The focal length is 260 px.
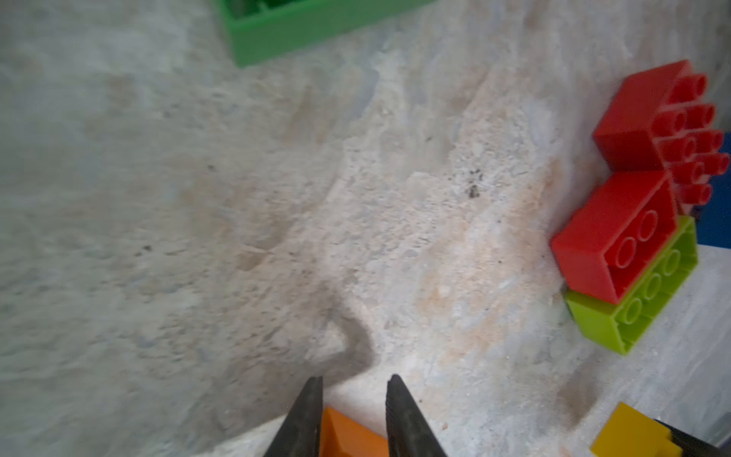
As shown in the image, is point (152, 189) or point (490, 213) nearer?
point (152, 189)

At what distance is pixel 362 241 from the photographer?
9.0 centimetres

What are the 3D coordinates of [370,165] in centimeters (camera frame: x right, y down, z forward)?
(0.5, -2.3, 8.5)

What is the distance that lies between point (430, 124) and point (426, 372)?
3.77 inches

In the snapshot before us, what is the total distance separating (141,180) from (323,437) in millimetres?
94

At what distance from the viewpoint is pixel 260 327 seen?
83mm

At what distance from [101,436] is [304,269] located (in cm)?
7.2

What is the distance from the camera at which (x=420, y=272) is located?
101mm

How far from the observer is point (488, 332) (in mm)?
122

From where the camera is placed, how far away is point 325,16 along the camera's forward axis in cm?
6.0

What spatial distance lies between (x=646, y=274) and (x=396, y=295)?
11.7 centimetres

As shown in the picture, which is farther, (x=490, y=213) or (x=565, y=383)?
(x=565, y=383)

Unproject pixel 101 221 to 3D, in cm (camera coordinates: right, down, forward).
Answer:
(-6.4, -0.4, 6.4)

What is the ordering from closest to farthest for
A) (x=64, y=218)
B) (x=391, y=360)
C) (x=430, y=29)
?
(x=64, y=218)
(x=430, y=29)
(x=391, y=360)

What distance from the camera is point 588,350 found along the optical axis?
157 mm

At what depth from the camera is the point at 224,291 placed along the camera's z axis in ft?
0.25

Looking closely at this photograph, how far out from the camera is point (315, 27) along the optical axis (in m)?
0.06

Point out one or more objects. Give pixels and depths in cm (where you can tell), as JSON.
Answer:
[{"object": "yellow brick", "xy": [629, 435], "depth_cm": 15.5}, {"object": "marble table", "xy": [237, 238], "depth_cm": 7.6}, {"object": "green brick", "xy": [301, 31], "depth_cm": 6.2}, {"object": "red brick", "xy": [608, 245], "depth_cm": 10.2}, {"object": "lime brick", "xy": [632, 316], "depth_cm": 12.3}, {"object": "orange brick", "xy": [344, 433]}]
